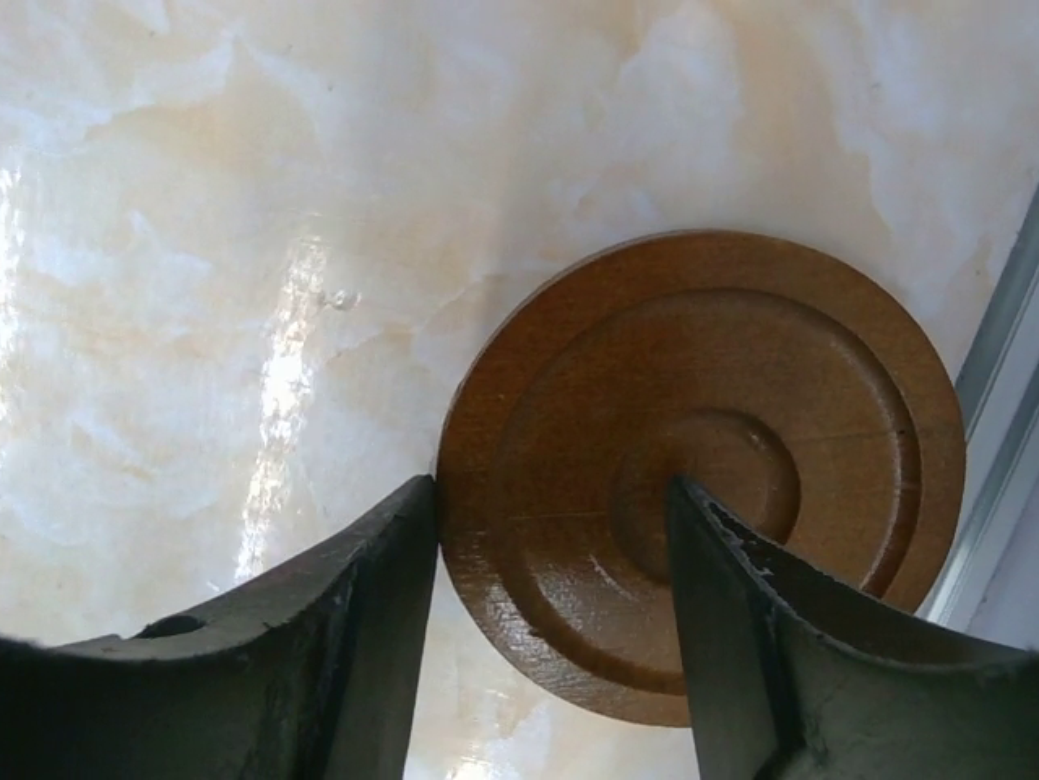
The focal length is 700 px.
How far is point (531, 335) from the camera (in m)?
0.141
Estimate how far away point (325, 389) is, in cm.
14.6
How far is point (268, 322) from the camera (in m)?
0.142
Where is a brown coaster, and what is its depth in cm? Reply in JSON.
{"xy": [715, 361], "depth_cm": 14.4}
